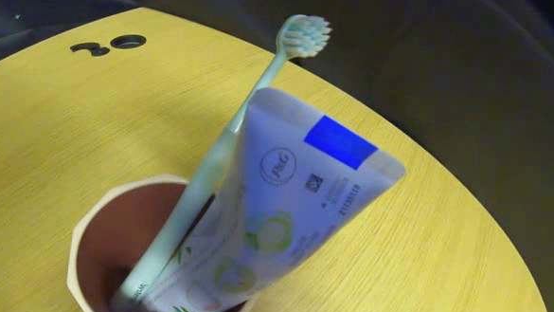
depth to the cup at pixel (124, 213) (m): 0.116
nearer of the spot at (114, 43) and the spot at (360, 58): spot at (360, 58)
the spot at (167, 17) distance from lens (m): 0.517
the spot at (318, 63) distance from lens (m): 0.415
